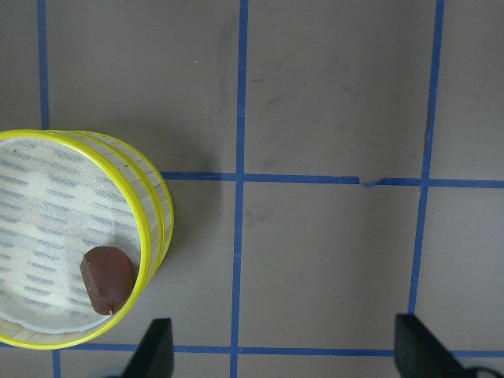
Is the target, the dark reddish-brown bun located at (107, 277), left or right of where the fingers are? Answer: left
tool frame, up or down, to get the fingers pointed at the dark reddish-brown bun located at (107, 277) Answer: down
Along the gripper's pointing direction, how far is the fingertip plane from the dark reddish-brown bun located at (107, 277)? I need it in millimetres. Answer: 190 mm
